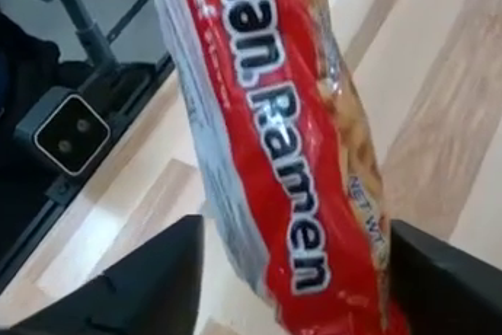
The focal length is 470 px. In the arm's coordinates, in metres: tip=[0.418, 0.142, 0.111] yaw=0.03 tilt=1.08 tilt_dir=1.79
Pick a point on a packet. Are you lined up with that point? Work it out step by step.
Packet: at (278, 142)
Going straight down, the gripper lands at: (294, 237)
Gap right in the image ≈ 0.008 m, after correcting for the viewing angle (in raw pixels, the point is left of the landing spot)
Gap up in the image ≈ -0.005 m, after correcting for the viewing angle (in raw pixels, the point is above the landing spot)
Image right, in the arm's axes = (cos(yaw), sin(yaw)) = (cos(0.03), sin(0.03)) = (1.000, 0.030)
Image up, in the arm's axes = (-sin(yaw), cos(yaw)) = (-0.030, 1.000)
Move = gap right · image right + gap up · image up = 0.008 · (1.000, 0.030) + (-0.005) · (-0.030, 1.000) = (0.008, -0.005) m
Target = tip + move = (0.418, 0.142) + (0.008, -0.005) = (0.426, 0.137) m
Length of the move = √(0.008² + (-0.005)²) = 0.009 m
Lined up (within 0.02 m)? 0.009 < 0.02, so yes
